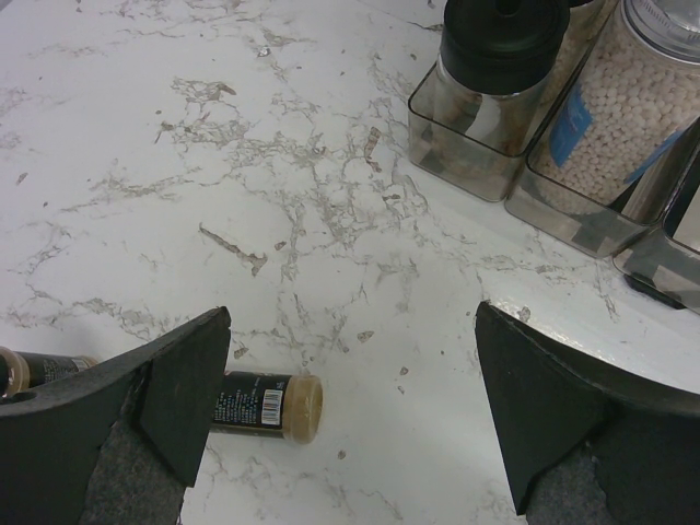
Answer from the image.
Question: What's the distance between the brown spice bottle near x=271, y=404 and the marble table near x=165, y=164? Reply in plain English.
Answer: ~8.6 inches

Question: Now determine: the marble table near x=165, y=164 or the brown spice bottle near x=271, y=404, which is farther from the camera? Reply in plain English.
Answer: The marble table is farther.

Question: From the camera, how far is the spot at x=50, y=241? Reply in plain English.
Answer: That's 13.2 inches.

Question: Of the spot at x=561, y=299 and the spot at x=674, y=429, is the latter farther from the camera?
Answer: No

Question: For the spot at x=551, y=153 and the spot at x=224, y=175, which is farther from the camera? Reply in plain English.
Answer: The spot at x=224, y=175 is further.

